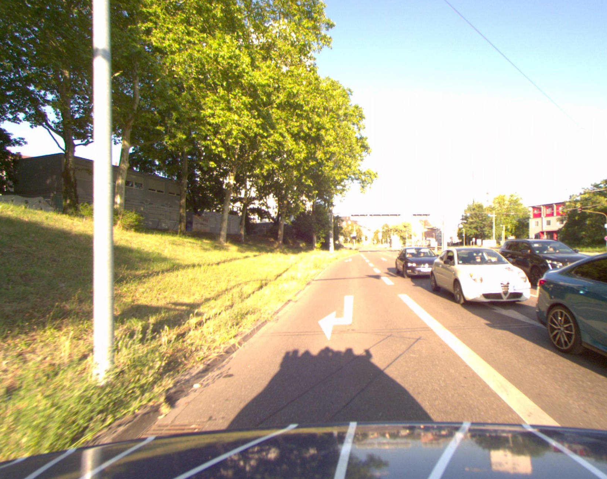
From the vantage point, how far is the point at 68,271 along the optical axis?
9.34 meters

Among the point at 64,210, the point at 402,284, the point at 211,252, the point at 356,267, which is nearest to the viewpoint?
the point at 402,284

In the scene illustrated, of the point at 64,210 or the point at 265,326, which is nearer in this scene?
the point at 265,326

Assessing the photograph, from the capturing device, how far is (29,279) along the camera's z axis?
774 centimetres

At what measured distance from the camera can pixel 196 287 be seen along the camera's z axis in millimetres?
11057

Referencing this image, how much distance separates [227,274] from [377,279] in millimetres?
6800

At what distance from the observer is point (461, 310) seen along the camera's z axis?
7.83 m

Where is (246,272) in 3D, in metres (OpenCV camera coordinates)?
(-2.49, 1.60, 16.26)

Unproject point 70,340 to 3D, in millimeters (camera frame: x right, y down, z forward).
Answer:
(-3411, 1537, 5603)

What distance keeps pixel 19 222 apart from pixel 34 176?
22831 millimetres

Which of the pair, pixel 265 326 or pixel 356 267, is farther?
pixel 356 267

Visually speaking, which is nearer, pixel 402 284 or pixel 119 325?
pixel 119 325

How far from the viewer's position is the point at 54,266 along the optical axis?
9.64m

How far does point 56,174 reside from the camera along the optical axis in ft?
99.3

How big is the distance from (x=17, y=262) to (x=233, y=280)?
20.8ft

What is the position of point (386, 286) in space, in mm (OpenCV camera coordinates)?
(3403, 1899, 13058)

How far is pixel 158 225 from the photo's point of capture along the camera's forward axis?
123 feet

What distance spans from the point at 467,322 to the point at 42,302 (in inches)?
320

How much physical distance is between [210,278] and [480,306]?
929 cm

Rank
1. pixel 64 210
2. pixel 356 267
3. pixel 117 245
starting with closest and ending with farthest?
pixel 117 245, pixel 356 267, pixel 64 210

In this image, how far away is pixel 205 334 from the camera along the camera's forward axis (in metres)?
6.21

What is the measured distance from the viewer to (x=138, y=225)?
1932cm

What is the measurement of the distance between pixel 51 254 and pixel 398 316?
9.80 m
